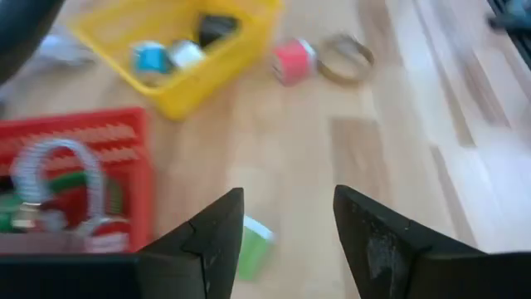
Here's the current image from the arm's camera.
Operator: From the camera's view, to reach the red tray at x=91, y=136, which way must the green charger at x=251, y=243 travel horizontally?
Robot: left
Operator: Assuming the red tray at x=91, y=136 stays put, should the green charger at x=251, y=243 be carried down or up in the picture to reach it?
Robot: up
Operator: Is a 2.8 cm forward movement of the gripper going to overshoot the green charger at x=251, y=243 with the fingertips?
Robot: nope
